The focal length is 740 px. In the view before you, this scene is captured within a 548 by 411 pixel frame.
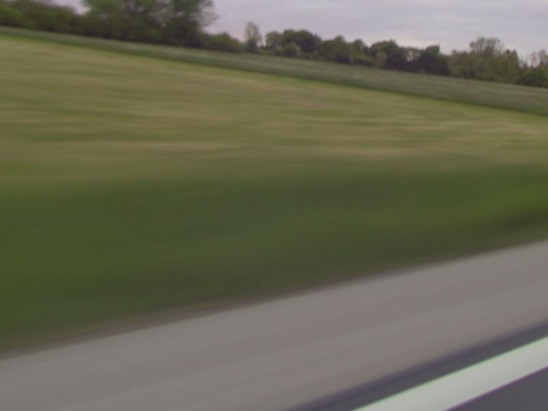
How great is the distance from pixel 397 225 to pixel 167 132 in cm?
1089

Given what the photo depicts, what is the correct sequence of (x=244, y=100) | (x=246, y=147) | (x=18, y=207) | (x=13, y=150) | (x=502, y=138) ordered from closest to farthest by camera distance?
(x=18, y=207), (x=13, y=150), (x=246, y=147), (x=502, y=138), (x=244, y=100)

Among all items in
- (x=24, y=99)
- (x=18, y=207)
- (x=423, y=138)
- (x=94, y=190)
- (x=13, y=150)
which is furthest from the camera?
(x=423, y=138)

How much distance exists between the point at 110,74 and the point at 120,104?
15.1 meters

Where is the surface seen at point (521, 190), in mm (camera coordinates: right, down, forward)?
(3651, -219, 10834)

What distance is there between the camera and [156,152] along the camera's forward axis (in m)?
14.9

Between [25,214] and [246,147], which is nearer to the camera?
[25,214]

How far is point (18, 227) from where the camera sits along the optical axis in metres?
7.23

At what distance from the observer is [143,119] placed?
20.4m

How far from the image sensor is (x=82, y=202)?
336 inches

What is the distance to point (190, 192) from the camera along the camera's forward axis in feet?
28.9

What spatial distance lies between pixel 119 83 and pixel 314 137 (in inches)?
625

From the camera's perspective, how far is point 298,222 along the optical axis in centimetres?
767

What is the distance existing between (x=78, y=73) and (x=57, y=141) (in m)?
23.3

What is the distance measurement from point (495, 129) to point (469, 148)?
6942 millimetres

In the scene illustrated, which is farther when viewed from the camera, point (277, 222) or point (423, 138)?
point (423, 138)

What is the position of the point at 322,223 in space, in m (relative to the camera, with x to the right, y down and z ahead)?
(0.52, 0.18, 7.93)

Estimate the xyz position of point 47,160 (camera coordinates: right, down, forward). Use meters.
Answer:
(-3.82, -0.75, 12.62)

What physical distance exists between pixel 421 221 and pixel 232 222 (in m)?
2.19

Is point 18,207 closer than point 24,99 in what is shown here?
Yes

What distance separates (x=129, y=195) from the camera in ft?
27.9

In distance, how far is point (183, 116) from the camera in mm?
23018

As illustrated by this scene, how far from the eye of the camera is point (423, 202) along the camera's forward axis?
973cm
